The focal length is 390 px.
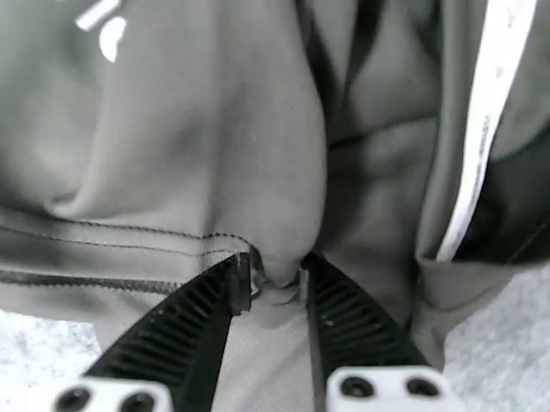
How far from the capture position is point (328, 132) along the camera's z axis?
115mm

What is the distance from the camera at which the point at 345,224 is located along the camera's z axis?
0.127 m

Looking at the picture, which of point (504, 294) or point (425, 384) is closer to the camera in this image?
point (425, 384)

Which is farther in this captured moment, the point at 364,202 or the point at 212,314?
the point at 364,202

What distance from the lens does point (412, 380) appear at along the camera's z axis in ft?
0.247

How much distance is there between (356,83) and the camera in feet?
0.359

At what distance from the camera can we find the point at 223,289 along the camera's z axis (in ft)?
0.355

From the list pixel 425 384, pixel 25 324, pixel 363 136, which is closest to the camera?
pixel 425 384

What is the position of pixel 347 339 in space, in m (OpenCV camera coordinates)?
(0.018, 0.031, 0.088)

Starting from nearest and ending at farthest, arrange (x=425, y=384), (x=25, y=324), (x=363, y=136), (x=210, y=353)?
(x=425, y=384) < (x=210, y=353) < (x=363, y=136) < (x=25, y=324)

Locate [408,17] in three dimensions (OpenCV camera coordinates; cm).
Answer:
(3.8, -4.9, 10.4)

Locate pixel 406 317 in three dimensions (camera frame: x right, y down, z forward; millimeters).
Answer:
(50, 41, 139)

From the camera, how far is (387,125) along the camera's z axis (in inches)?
4.57

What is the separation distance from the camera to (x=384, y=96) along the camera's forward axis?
0.364 ft

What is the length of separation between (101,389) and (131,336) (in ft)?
0.057

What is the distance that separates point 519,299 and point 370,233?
6.3cm

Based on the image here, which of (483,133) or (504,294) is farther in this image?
(504,294)

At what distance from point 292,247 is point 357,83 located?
5.3cm

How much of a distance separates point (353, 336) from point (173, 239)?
70 mm

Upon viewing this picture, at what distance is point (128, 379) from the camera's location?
0.254 feet

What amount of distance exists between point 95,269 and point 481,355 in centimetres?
14.4

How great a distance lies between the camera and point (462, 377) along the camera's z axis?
0.150 m

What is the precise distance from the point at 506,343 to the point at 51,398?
149 millimetres
